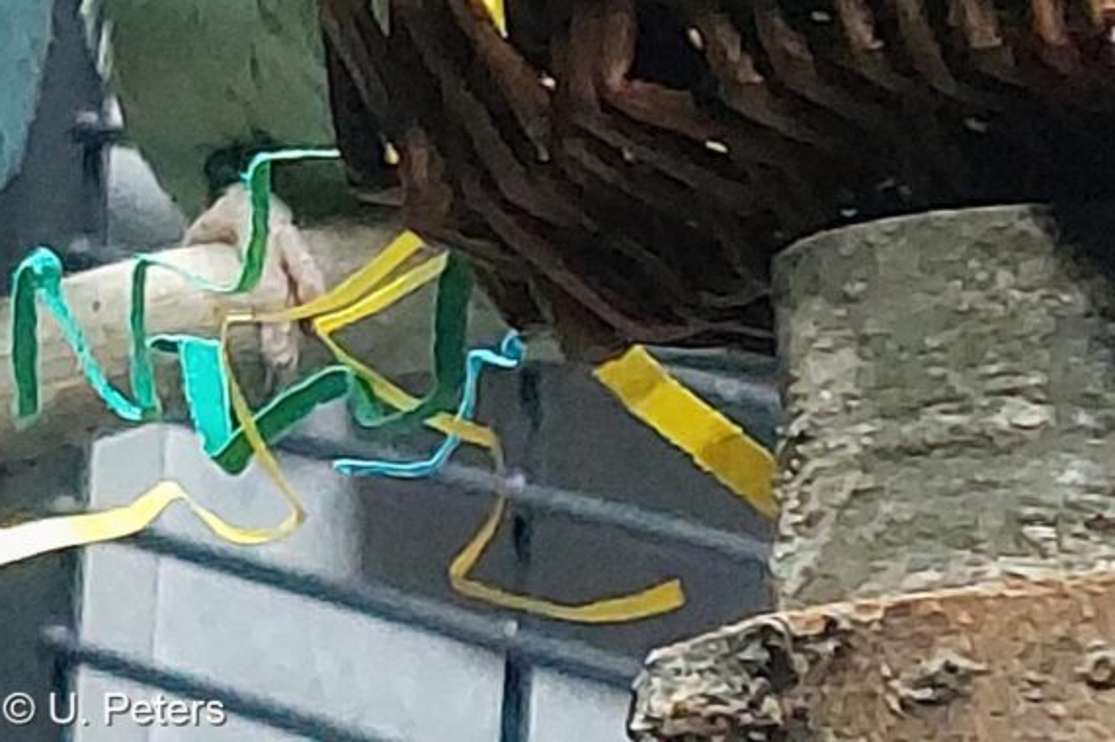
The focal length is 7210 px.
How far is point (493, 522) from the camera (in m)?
0.520
